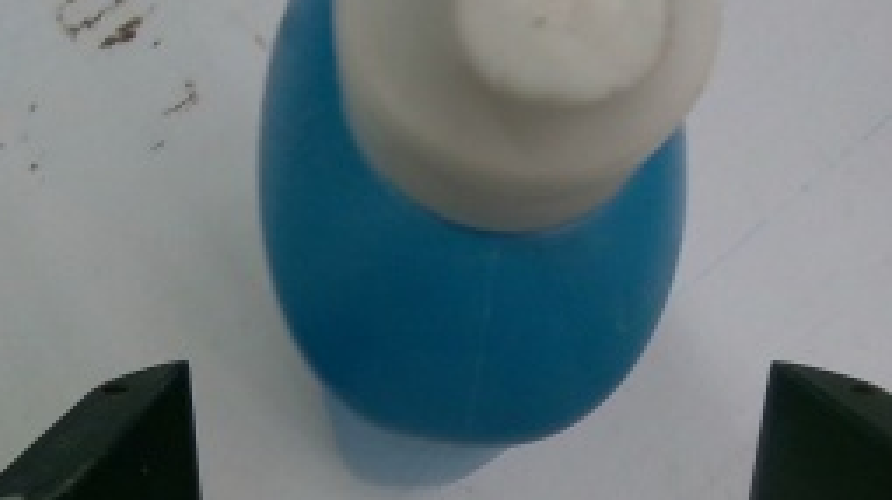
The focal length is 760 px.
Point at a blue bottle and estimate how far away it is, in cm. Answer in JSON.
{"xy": [484, 75], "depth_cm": 5.2}
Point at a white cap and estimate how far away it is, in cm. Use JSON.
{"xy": [526, 50], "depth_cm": 5.1}
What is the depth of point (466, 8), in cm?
5.1
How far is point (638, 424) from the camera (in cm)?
24.8
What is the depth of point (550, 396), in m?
0.084
